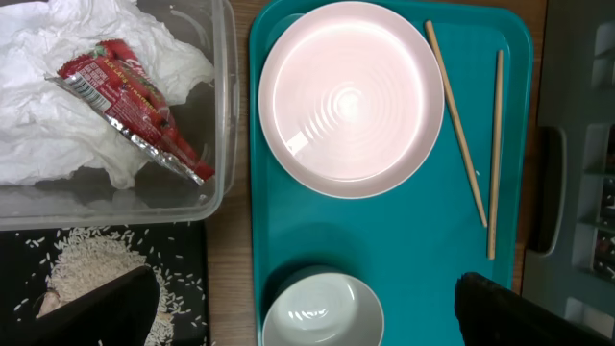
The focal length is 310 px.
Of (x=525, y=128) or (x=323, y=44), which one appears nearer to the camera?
(x=323, y=44)

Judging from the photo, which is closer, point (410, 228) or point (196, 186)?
point (196, 186)

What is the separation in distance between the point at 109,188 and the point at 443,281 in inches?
14.41

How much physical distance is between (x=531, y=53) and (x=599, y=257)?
0.735 feet

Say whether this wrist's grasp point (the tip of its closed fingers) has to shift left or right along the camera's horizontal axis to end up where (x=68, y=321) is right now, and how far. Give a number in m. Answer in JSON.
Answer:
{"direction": "left", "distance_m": 0.047}

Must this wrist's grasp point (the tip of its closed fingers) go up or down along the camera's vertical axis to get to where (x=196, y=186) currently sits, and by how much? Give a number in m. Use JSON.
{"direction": "up", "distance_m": 0.022}

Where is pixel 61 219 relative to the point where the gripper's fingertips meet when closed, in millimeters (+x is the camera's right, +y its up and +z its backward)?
(-155, 5, -100)

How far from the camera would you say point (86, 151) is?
26.0 cm

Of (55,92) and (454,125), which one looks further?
(454,125)

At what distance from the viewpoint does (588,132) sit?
314 mm

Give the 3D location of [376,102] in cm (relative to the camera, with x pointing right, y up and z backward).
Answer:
(6.9, 7.3, -32.1)

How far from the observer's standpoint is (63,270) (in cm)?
28.7

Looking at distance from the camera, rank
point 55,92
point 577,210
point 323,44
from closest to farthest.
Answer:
1. point 55,92
2. point 323,44
3. point 577,210

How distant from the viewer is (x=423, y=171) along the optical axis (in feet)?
1.13

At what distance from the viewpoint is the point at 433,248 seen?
0.36 metres

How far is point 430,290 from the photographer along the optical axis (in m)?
0.37

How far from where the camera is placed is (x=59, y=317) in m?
0.06

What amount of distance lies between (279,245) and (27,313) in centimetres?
24.0

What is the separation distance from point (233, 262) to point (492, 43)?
0.36 meters

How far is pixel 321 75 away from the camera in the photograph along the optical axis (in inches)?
12.06

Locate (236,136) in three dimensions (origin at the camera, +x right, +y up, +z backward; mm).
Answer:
(-69, 35, -300)

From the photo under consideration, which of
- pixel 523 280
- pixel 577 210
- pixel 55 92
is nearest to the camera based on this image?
pixel 55 92

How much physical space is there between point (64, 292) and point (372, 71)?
0.36 m

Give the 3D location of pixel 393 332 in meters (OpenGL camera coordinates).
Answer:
(0.100, -0.187, -0.367)

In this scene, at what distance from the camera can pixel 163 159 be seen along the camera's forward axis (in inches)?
9.88

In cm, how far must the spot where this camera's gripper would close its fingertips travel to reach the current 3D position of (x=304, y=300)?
26.3

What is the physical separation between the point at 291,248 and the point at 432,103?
0.688ft
